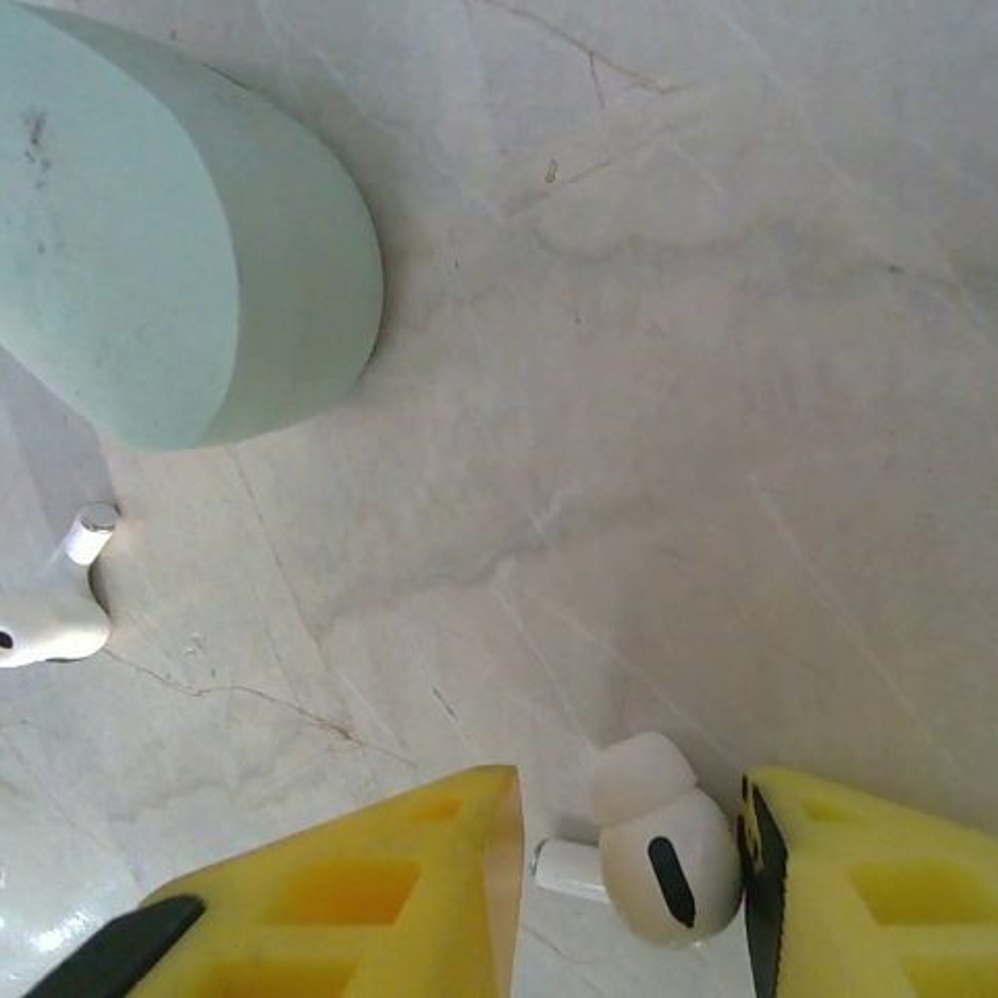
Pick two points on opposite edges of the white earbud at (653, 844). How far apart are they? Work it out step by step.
Real size: about 1.8 cm
Edges: (594, 805), (739, 902)
Size in the image = sqrt((739 - 594)^2 + (902 - 805)^2) = 174 px
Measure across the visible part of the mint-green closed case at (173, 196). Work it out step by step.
Real size: about 4.4 cm
Edges: (173, 48), (173, 448)
Size in the image = 448 - 48 = 400 px
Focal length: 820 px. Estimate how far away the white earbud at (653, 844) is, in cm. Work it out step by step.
Distance from the camera = focal length * real size / size in the image = 820 * 1.8 / 174 = 8.5 cm
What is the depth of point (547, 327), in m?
0.091
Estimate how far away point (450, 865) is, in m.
0.068
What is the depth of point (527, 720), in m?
0.107
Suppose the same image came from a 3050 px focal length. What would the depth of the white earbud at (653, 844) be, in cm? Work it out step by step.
Distance from the camera = focal length * real size / size in the image = 3050 * 1.8 / 174 = 31.6 cm
